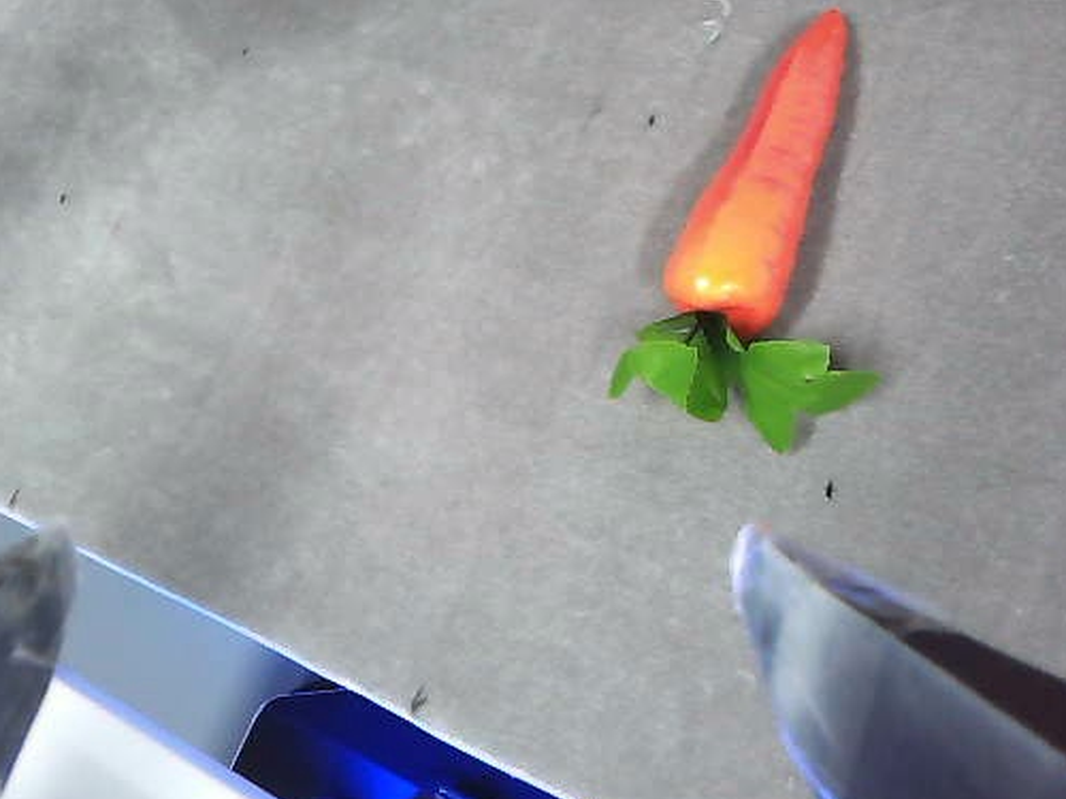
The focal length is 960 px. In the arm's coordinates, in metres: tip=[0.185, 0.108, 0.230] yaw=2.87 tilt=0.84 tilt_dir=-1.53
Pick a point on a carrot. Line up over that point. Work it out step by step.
Carrot: at (730, 265)
Spot straight below the gripper: (617, 702)
Gap right in the picture ≈ 0.054 m
Gap up in the picture ≈ 0.138 m
Picture right, in the arm's axes = (cos(yaw), sin(yaw)) = (cos(2.87), sin(2.87)) = (-0.963, 0.268)
Picture up, in the arm's axes = (-sin(yaw), cos(yaw)) = (-0.268, -0.963)
Move = gap right × picture right + gap up × picture up = 0.054 × (-0.963, 0.268) + 0.138 × (-0.268, -0.963) = (-0.089, -0.118) m
New position = tip + move = (0.185, 0.108) + (-0.089, -0.118) = (0.096, -0.010) m
Length of the move = √((-0.089)² + (-0.118)²) = 0.148 m
Lined up to begin with (within 0.02 m)? 0.148 ≥ 0.02, so no
